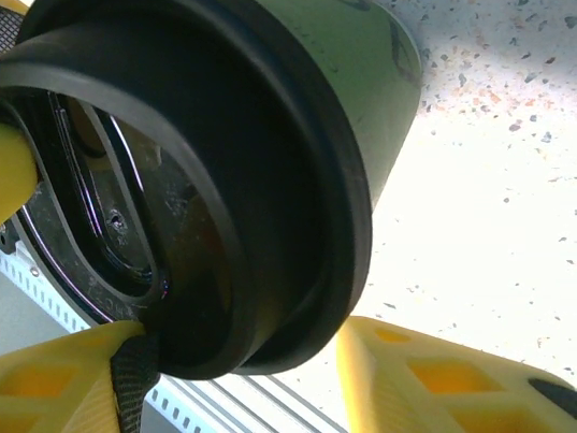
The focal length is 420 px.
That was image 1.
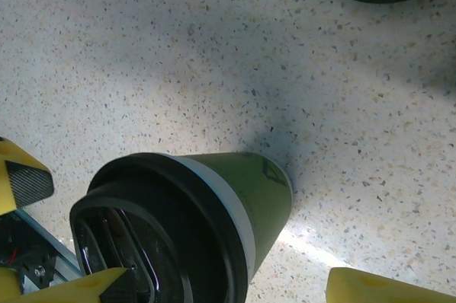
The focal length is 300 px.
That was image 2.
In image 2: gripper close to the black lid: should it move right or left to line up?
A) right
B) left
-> B) left
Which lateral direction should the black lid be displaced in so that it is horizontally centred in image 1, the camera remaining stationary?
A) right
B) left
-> A) right
